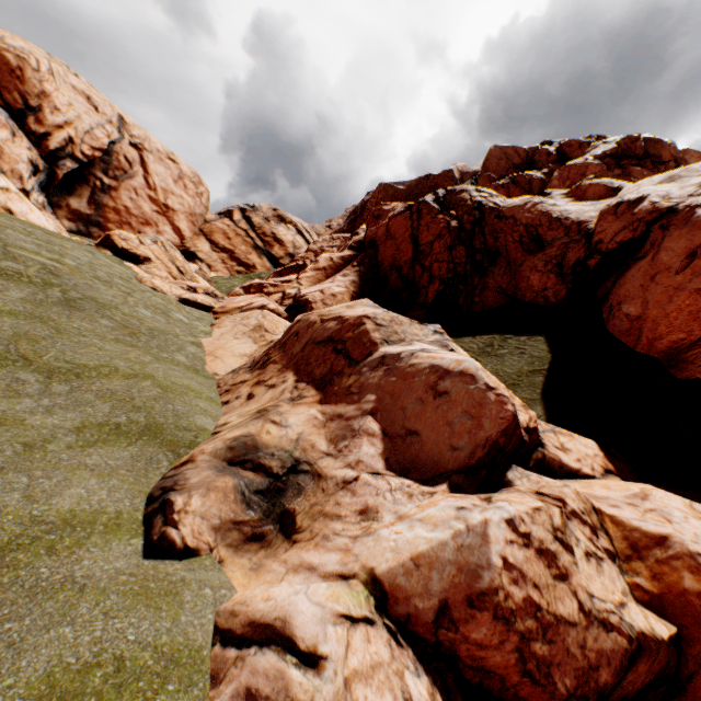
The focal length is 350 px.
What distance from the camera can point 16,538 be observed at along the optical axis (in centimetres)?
621

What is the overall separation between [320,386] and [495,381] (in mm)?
5756

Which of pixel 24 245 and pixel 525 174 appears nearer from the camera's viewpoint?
pixel 24 245

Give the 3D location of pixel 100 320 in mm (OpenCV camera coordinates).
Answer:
(-10571, -1272, 14805)

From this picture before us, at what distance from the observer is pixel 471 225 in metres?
30.1

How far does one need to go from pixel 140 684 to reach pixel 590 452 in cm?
1497

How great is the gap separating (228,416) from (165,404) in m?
2.08

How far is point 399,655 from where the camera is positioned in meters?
5.88

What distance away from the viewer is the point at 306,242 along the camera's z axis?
5725 cm

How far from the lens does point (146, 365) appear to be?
13.3 meters

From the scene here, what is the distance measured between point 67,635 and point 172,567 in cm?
182

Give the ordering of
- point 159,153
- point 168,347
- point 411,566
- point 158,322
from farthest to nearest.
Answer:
point 159,153 → point 158,322 → point 168,347 → point 411,566

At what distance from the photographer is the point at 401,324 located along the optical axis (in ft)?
44.1

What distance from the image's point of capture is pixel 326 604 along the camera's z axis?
608 cm

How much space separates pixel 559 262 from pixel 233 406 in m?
25.2

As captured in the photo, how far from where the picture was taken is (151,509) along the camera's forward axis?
771cm

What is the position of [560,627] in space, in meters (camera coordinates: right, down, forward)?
(3.83, 5.05, 6.40)

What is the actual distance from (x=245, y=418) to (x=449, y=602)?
7.43m

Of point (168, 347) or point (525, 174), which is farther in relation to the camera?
point (525, 174)

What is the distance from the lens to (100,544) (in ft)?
21.8

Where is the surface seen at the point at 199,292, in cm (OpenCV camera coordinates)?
(-1208, -461, 2812)

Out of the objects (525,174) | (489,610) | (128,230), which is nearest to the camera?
(489,610)

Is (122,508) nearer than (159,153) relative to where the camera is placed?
Yes
